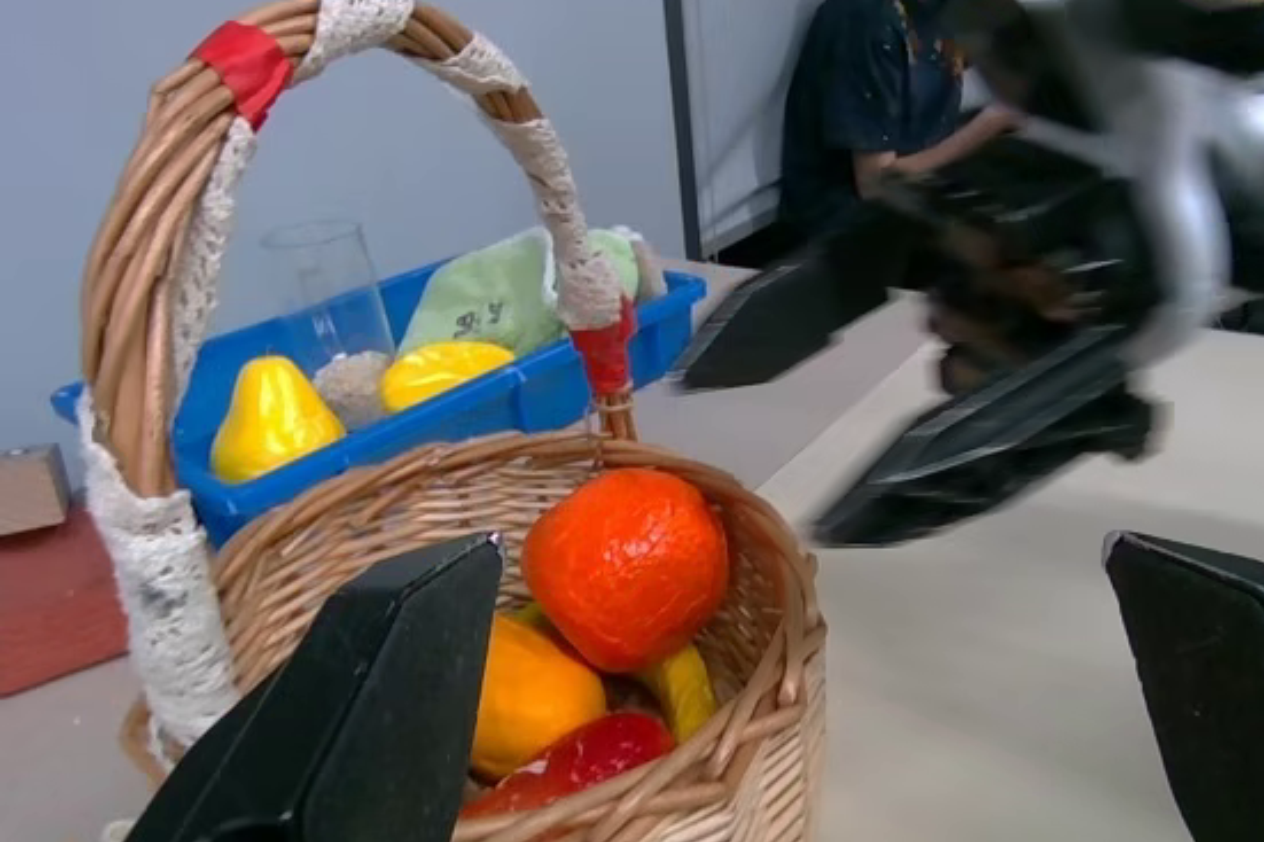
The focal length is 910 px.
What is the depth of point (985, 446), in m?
0.166
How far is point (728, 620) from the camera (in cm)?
33.2
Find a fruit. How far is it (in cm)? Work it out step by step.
Pixel: (625, 563)
Edge pixels: (556, 623), (710, 507)
Size in the image = sqrt((710 - 556)**2 + (623 - 507)**2) = 193 px
Real size ~ 6.5 cm
Depth = focal length * real size / size in the image = 910 * 6.5 / 193 = 30.6 cm
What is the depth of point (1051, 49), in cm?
17.3
